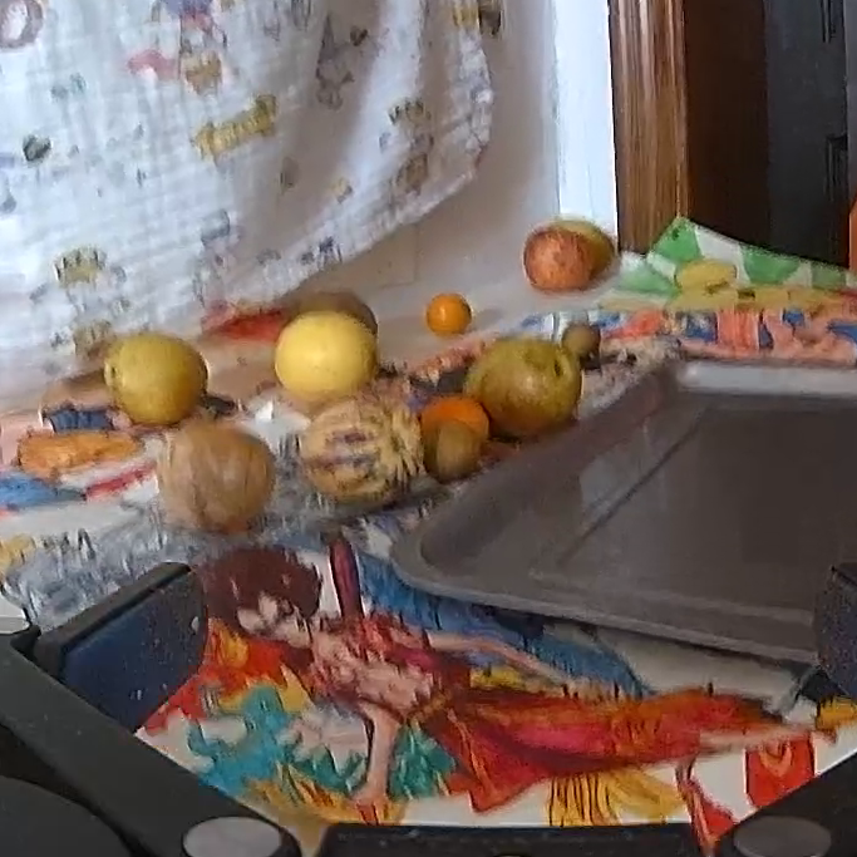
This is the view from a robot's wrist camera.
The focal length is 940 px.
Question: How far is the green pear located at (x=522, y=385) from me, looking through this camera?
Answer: The green pear located at (x=522, y=385) sits about 45.3 centimetres away.

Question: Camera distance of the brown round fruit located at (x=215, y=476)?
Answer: 35.8 centimetres, roughly.

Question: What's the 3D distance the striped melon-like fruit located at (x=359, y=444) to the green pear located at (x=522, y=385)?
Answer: approx 10.3 centimetres

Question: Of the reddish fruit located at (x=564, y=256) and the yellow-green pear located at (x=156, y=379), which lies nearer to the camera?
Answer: Going with the yellow-green pear.

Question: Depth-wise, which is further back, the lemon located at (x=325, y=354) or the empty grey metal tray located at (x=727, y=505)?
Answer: The lemon is further away.

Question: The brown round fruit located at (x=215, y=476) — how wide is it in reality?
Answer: My estimate is 5.0 centimetres.

